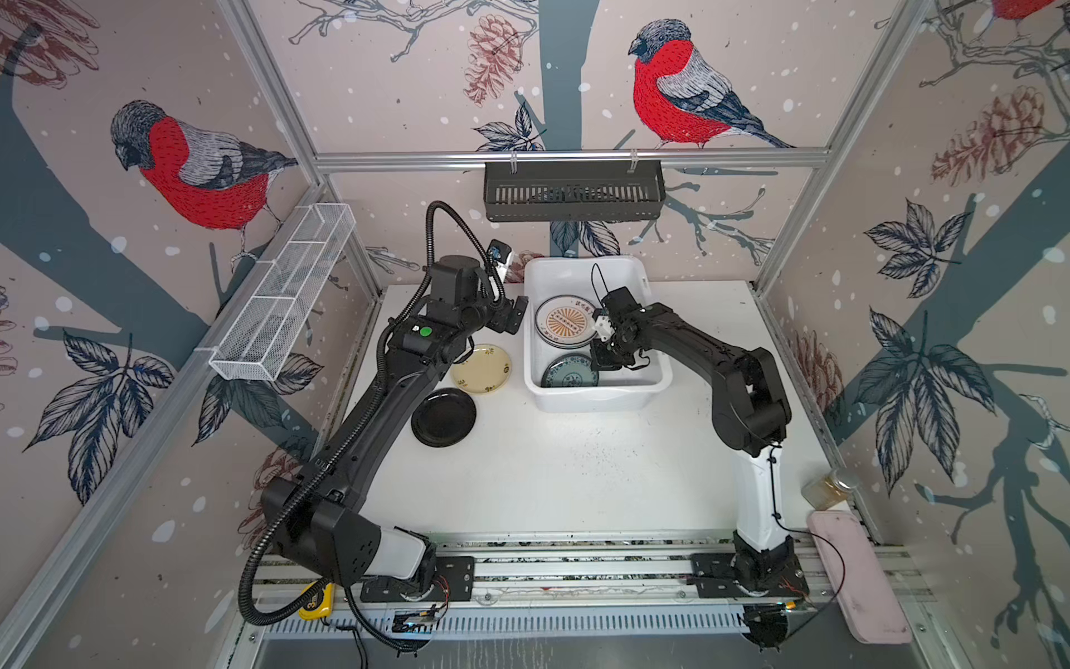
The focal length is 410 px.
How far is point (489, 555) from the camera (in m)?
0.78
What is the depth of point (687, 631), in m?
0.71
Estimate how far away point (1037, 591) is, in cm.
56.2
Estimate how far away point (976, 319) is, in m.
0.62
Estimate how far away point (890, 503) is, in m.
0.81
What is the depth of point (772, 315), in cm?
121.6
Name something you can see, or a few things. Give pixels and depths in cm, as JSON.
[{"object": "black hanging wire basket", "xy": [538, 191], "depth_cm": 108.0}, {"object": "white wire mesh shelf", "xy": [250, 349], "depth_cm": 70.6}]
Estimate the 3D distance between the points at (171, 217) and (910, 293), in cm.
125.0
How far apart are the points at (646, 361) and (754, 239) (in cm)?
58.9
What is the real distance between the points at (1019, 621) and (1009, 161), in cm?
66.2
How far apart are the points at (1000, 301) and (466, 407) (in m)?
0.95
